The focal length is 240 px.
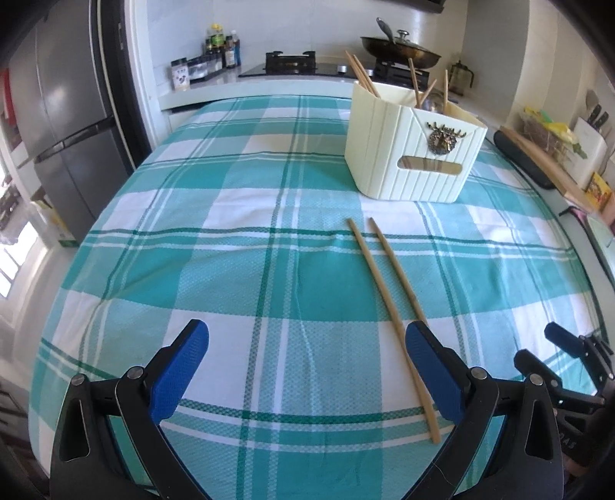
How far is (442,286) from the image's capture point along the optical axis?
20.4cm

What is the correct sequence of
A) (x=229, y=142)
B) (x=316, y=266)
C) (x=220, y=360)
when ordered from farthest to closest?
(x=229, y=142) > (x=316, y=266) > (x=220, y=360)

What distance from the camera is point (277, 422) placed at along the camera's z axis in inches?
5.27

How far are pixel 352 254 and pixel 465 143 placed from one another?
19.5cm

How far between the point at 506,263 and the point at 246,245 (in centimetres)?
31.7

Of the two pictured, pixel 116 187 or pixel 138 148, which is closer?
pixel 138 148

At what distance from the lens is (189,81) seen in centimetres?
56.1

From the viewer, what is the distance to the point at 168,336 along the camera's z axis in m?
0.167

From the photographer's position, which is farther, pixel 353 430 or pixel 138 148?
pixel 138 148

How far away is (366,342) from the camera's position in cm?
17.3

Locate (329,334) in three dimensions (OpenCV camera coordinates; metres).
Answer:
(0.019, 0.062, 0.178)

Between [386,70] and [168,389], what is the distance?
998 mm

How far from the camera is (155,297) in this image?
0.188m

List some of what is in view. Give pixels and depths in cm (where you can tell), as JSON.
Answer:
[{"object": "knife block", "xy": [588, 130]}, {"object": "cream ribbed utensil holder", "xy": [411, 150], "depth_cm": 22.3}, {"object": "fridge", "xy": [65, 115]}]

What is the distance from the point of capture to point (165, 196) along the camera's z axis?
0.278m

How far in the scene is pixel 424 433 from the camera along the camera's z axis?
12.3cm

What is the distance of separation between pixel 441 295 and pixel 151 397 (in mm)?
231

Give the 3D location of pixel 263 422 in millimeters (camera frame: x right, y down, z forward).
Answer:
(-29, 116, 133)
